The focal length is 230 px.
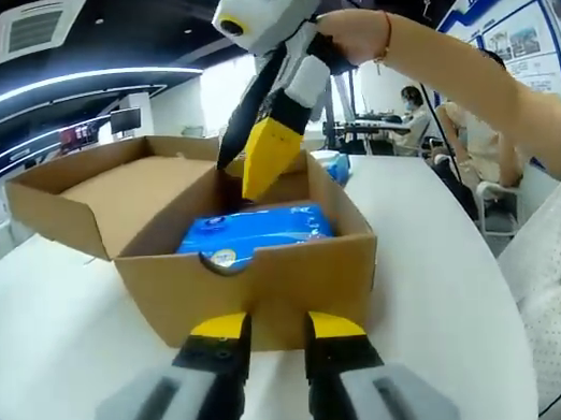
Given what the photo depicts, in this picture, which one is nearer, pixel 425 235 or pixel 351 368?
pixel 351 368

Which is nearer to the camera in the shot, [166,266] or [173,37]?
[166,266]

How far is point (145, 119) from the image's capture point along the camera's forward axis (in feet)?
15.975

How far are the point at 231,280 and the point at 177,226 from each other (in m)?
0.109

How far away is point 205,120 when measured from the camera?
493.5cm

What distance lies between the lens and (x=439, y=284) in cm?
16.9

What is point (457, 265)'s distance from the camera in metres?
0.184

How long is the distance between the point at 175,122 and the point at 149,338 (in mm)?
6186

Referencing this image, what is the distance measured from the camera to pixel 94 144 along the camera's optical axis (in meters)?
2.220

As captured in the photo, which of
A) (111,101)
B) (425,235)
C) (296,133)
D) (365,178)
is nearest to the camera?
(296,133)

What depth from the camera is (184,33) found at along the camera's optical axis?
8.887ft

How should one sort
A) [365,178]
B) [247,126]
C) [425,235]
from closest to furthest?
1. [247,126]
2. [425,235]
3. [365,178]

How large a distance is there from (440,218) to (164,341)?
14.55 inches

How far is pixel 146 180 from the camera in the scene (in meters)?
0.230

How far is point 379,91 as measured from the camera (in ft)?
11.444

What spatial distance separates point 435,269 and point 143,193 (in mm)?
307

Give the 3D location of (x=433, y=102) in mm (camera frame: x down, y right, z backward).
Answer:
(-1993, 2832, -3115)

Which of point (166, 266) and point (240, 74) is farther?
point (240, 74)

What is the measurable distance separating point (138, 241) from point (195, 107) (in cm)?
576.0

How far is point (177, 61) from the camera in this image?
12.343ft

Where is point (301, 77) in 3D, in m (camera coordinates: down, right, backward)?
(-0.081, 0.013, -0.122)

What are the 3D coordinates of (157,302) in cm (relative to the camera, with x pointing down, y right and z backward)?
(5.8, -7.8, -11.9)

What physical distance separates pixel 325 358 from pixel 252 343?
8.4 cm
